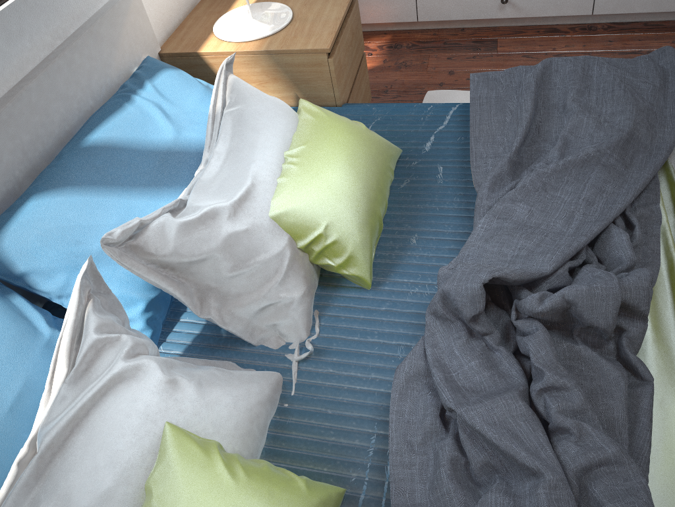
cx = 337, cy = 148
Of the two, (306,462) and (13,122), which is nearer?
(306,462)

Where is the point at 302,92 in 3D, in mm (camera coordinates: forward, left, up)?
(1893, 114, 187)

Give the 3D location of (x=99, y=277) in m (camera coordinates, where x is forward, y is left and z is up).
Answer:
(1.12, 0.46, -0.25)

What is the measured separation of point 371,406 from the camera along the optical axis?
1.10 meters

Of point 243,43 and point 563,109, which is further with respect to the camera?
point 243,43

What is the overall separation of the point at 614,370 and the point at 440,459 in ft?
1.07

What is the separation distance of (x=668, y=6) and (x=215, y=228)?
2.25 meters

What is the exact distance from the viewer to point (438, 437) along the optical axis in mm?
956

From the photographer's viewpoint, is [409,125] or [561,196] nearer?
[561,196]

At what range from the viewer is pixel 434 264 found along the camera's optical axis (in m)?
1.34

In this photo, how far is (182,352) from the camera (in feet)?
4.12

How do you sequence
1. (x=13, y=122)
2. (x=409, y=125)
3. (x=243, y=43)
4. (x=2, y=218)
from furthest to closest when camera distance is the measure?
(x=243, y=43) > (x=409, y=125) > (x=13, y=122) > (x=2, y=218)

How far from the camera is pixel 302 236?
127 centimetres

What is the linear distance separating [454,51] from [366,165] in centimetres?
139

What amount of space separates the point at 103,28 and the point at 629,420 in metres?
1.56

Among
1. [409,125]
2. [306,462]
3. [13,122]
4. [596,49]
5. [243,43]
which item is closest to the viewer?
[306,462]

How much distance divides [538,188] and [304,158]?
536 mm

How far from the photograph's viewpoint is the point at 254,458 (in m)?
1.02

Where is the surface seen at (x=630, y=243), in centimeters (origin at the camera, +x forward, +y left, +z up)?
(112, -57, -18)

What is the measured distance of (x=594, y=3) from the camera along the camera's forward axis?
2540mm

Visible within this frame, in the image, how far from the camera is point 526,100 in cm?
152

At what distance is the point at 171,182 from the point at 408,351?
717mm

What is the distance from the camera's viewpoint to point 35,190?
4.20 feet
